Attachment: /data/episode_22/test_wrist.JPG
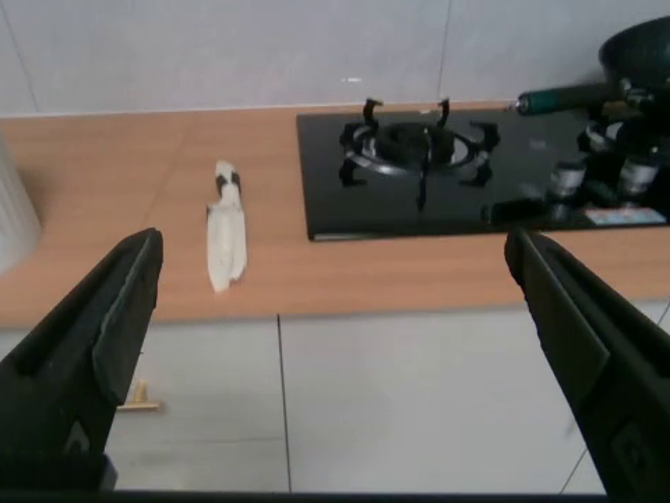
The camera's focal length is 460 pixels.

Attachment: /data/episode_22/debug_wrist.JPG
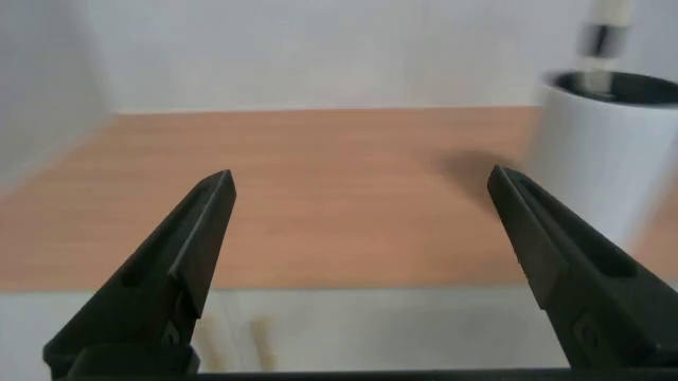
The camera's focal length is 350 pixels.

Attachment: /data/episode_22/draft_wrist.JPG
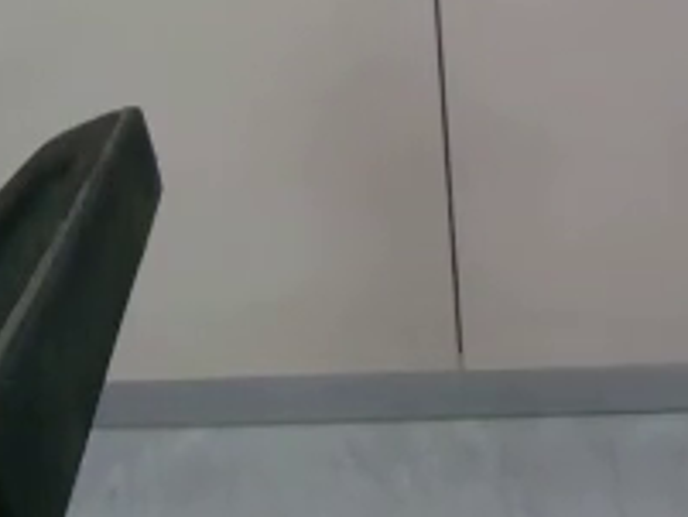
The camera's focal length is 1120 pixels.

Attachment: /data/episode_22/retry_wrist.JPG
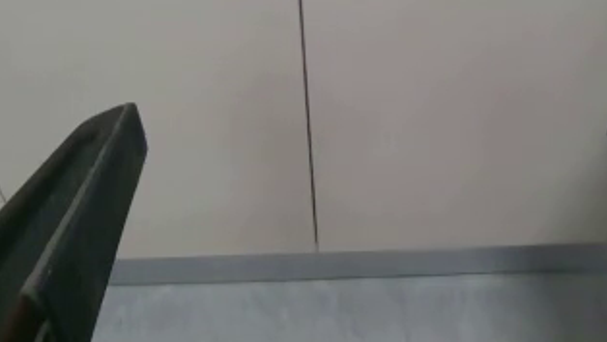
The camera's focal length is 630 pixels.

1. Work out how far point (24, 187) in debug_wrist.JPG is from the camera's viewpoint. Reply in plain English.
Maybe 60.0 cm.
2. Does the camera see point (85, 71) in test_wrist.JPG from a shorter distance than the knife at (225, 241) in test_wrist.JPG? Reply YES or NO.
NO.
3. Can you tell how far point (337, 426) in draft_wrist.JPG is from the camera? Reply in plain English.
Roughly 105.5 cm.
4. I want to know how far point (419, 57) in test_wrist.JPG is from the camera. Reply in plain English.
It's roughly 92.7 cm from the lens.
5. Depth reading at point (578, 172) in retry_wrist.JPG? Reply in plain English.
Somewhere near 84.3 cm.
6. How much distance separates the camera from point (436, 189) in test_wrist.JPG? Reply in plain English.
Looks like 59.5 cm.
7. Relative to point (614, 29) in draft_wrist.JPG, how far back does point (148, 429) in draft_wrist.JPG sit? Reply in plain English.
Roughly 35.5 cm farther from the camera.
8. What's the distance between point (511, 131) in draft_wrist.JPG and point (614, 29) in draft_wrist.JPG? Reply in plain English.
Roughly 10.5 cm in a straight line.
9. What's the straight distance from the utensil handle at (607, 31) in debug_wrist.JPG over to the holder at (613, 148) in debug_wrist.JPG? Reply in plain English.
I get 11.7 cm.
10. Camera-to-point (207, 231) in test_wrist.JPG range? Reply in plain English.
Approximately 50.5 cm.
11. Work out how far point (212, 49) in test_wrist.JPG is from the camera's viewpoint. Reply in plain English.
Close to 85.8 cm.
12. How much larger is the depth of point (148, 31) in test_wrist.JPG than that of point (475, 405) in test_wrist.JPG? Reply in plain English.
Around 18.7 cm deeper.
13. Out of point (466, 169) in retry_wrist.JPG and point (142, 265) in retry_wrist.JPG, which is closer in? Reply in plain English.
Point (466, 169) in retry_wrist.JPG, by the look of it.
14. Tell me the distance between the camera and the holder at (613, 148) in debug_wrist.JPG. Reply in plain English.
Approximately 35.8 cm.
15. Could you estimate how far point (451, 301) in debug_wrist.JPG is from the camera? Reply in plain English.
Approximately 45.2 cm.
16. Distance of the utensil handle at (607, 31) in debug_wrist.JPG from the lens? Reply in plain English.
Close to 34.4 cm.
